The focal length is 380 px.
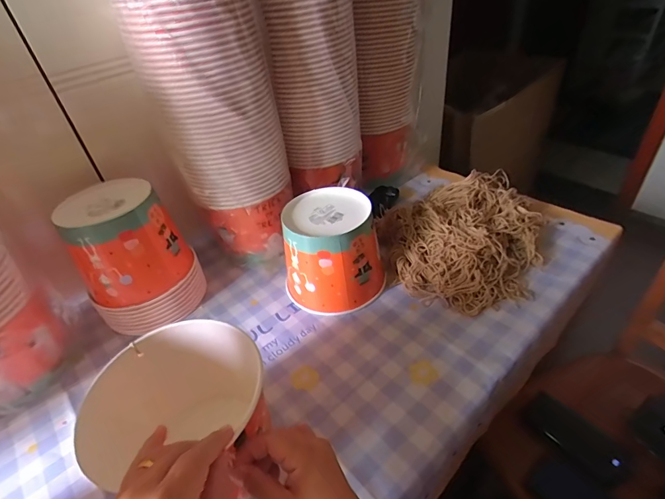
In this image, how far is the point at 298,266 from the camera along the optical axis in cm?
54.4

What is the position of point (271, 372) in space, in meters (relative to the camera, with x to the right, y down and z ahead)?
(-0.081, 0.163, 0.503)

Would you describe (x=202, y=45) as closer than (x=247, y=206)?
Yes

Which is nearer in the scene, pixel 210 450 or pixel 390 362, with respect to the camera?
pixel 210 450

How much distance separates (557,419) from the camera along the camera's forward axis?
0.66 meters

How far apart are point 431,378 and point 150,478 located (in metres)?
0.33

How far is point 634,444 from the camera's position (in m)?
0.64

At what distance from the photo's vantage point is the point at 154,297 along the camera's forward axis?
55.8 centimetres

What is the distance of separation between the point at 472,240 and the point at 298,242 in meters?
0.26

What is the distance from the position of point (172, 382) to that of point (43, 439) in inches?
9.18

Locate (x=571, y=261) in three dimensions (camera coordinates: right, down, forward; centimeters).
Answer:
(38.8, 1.9, 61.4)

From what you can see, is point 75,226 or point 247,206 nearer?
point 75,226

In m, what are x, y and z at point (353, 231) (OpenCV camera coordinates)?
(0.029, -0.024, 0.509)

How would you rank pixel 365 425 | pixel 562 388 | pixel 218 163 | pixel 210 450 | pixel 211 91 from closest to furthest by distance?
pixel 210 450, pixel 365 425, pixel 211 91, pixel 218 163, pixel 562 388

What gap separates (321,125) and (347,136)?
0.176 feet

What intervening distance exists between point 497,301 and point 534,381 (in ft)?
1.69

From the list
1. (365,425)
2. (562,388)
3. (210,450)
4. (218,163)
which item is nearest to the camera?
(210,450)

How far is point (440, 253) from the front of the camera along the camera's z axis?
581 mm

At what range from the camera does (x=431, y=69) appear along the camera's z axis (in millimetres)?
1069

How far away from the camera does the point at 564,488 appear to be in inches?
23.96

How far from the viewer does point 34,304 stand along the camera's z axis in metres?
0.48

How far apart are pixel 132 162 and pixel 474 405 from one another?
70.8 centimetres

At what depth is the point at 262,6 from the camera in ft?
1.68
